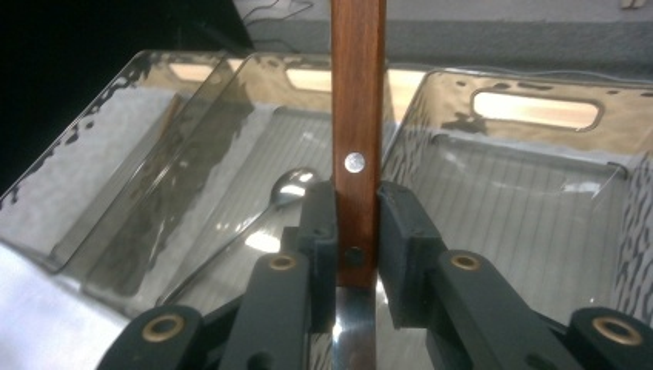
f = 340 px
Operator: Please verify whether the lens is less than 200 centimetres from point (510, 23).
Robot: yes
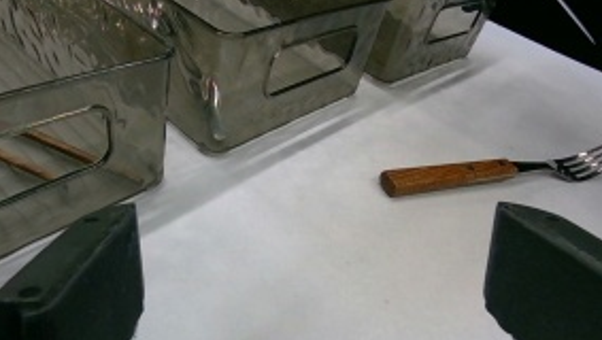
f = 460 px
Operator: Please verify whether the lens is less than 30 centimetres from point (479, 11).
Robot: no
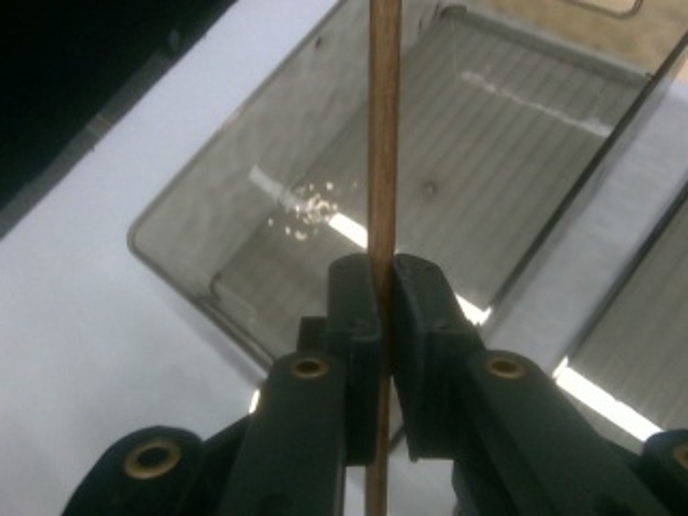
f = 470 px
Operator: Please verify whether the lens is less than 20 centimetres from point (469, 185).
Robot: no
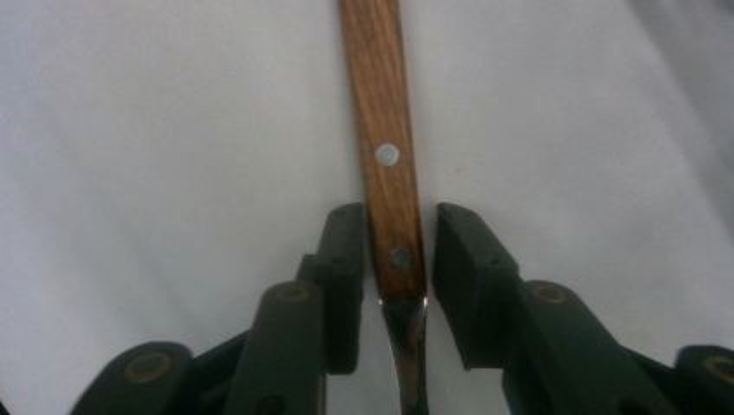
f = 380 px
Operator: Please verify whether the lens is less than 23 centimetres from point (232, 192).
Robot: yes
